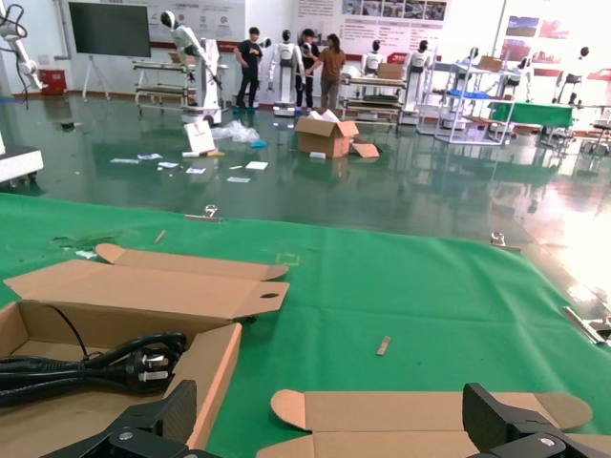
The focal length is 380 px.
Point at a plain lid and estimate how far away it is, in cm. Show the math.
Pixel: (119, 257)
Edges: (96, 252), (283, 275)
Size in pixels = √((283 - 96)² + (275 - 252)²) = 188 px
Real size ≈ 29.7 cm
Distance from the camera = focal length · real size / size in pixels = 380 · 29.7 / 188 = 60.0 cm
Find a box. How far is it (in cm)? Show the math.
Pixel: (326, 137)
Edges: (298, 135), (349, 140)
Size in pixels = √((349 - 298)² + (140 - 135)²) = 51 px
Real size ≈ 58.1 cm
Distance from the camera = focal length · real size / size in pixels = 380 · 58.1 / 51 = 432.9 cm
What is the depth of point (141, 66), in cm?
534.4
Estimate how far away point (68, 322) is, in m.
0.400
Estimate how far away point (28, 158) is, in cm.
264.3
